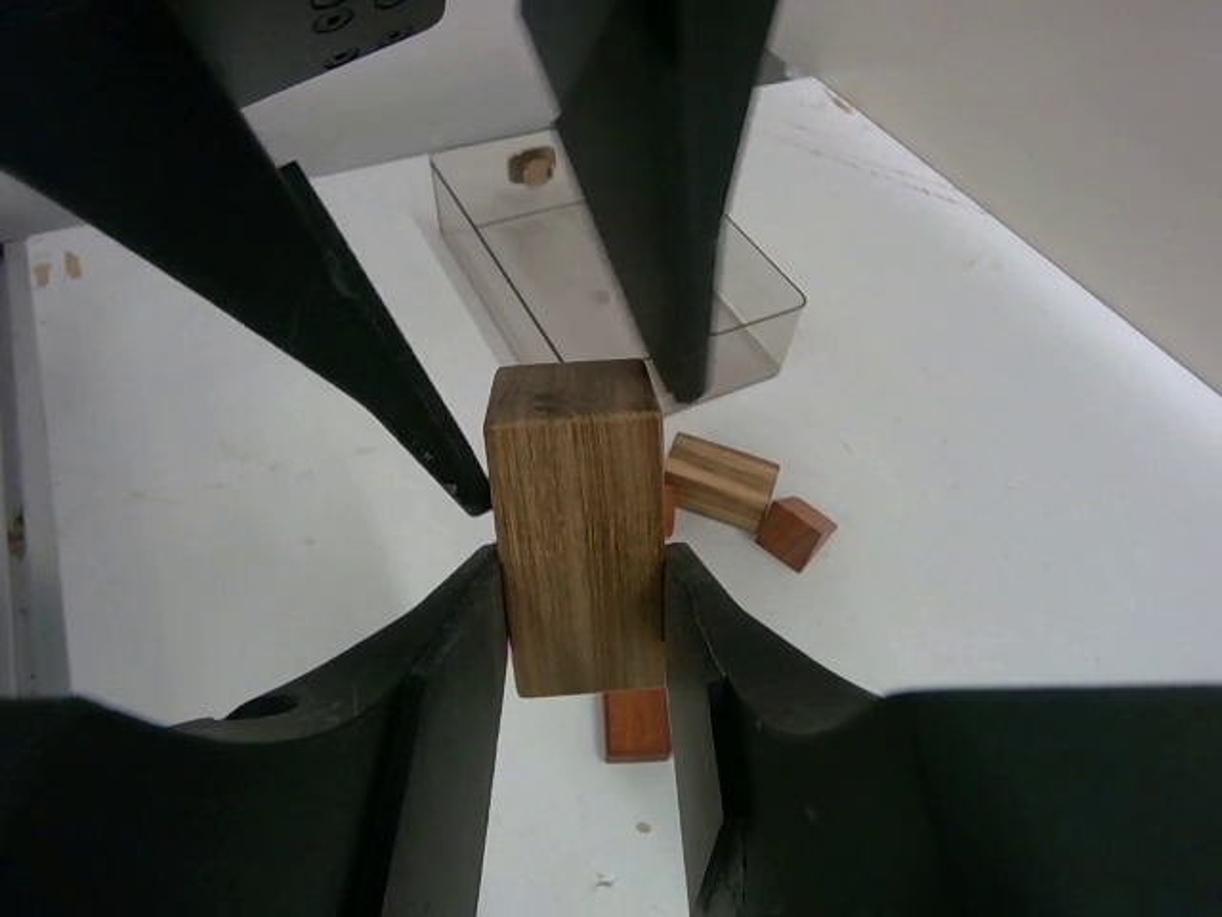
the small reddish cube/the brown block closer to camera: brown block
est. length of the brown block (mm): 65
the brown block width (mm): 30
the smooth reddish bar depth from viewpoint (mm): 336
